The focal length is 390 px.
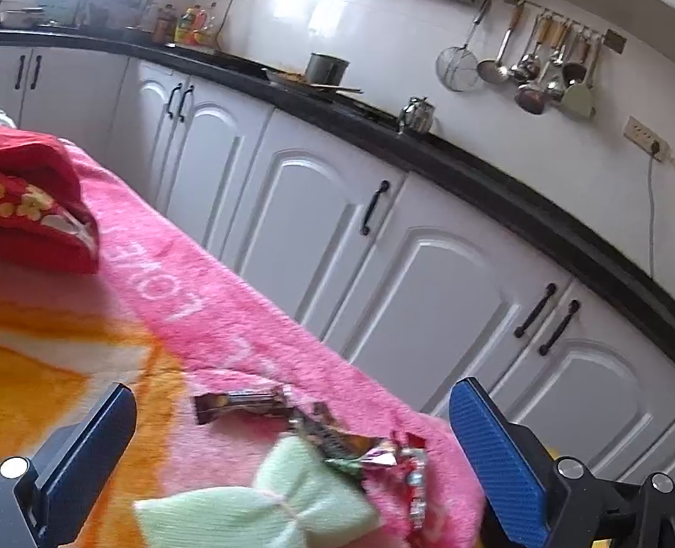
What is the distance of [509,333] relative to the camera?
71.2 cm

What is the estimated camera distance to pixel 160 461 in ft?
0.66

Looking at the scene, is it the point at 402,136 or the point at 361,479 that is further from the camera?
the point at 402,136

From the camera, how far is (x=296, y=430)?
22.7 centimetres

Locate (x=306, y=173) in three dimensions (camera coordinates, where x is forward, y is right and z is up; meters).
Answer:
(0.897, -0.070, 0.240)

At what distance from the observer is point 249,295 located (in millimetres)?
397

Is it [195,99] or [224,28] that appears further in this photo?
[224,28]

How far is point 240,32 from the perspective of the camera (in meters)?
1.60

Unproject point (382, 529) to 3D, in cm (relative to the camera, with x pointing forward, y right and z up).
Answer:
(22.5, 3.7, -17.6)

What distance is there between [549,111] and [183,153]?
1197mm

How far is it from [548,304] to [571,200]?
607 mm

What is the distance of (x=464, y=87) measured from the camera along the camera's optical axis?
115.3cm

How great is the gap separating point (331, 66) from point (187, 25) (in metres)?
0.93

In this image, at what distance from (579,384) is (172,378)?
734 millimetres

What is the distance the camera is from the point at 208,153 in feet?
3.49

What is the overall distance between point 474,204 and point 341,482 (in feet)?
2.00

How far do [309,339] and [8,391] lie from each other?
27.7 centimetres

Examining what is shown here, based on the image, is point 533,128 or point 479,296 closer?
point 479,296

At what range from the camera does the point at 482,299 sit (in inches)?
28.87

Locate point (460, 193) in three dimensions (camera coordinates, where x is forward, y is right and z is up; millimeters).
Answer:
(710, 239, 155)

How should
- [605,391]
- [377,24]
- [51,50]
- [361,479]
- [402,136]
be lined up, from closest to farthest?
1. [361,479]
2. [605,391]
3. [402,136]
4. [51,50]
5. [377,24]

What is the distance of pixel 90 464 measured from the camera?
2.75 inches

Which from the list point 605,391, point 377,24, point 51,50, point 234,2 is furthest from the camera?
point 234,2
